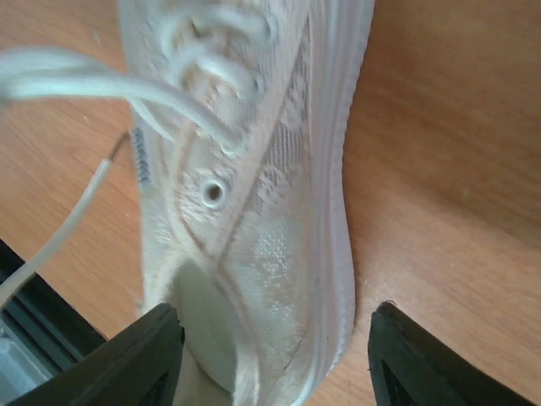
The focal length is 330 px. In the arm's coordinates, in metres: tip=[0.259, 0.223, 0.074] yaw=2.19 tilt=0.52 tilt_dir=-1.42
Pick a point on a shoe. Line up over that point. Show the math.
Shoe: at (237, 86)
Going straight down, the gripper lands at: (274, 319)
Offset right in the image ≈ -0.015 m
Offset up in the image ≈ 0.066 m
Image right, in the arm's axes = (cos(yaw), sin(yaw)) = (cos(2.19), sin(2.19)) = (-0.580, 0.814)
Image up, in the arm's axes = (-sin(yaw), cos(yaw)) = (-0.814, -0.580)
Move = offset right × image right + offset up × image up = -0.015 × (-0.580, 0.814) + 0.066 × (-0.814, -0.580) = (-0.045, -0.050) m
New position = tip + move = (0.259, 0.223) + (-0.045, -0.050) = (0.214, 0.173) m
Distance to move = √((-0.045)² + (-0.050)²) = 0.067 m
Lined up to begin with (within 0.02 m)? 0.067 ≥ 0.02, so no
